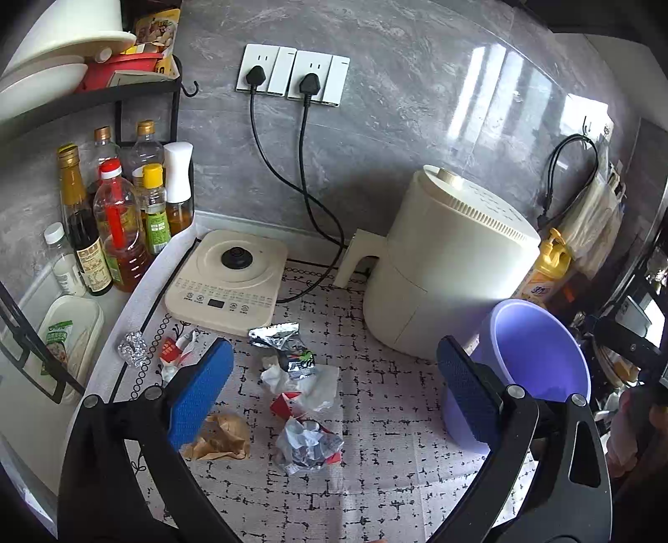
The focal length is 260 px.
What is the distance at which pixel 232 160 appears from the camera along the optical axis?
0.413m

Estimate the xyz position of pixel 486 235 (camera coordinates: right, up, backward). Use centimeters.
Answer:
(16.8, 3.5, -24.5)

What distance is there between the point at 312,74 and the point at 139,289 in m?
0.417

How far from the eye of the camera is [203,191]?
0.447 meters

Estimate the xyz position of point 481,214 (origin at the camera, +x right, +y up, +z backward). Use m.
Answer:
(0.160, 0.058, -0.241)

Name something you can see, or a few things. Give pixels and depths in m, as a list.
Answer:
- foil ball (134, 347): 0.238 m
- flat cooker plate (228, 280): 0.385 m
- crumpled silver-and-red wrapper (307, 445): 0.203 m
- cream air fryer (451, 267): 0.280 m
- purple bucket (539, 355): 0.285 m
- foil wrapper (278, 336): 0.345 m

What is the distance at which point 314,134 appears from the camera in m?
0.390

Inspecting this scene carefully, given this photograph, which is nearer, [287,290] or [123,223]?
[123,223]

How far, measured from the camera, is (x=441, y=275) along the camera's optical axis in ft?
0.948

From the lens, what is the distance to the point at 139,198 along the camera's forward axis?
1.053 ft

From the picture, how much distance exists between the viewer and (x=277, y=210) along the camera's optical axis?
0.478 metres

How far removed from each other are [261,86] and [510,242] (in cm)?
42.0

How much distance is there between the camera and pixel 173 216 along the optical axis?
393mm

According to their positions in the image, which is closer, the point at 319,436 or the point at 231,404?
the point at 319,436

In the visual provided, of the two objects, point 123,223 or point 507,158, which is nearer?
point 123,223

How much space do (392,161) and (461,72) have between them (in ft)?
0.721

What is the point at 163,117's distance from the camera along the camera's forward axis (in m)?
0.335

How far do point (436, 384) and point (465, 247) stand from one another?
0.227 m
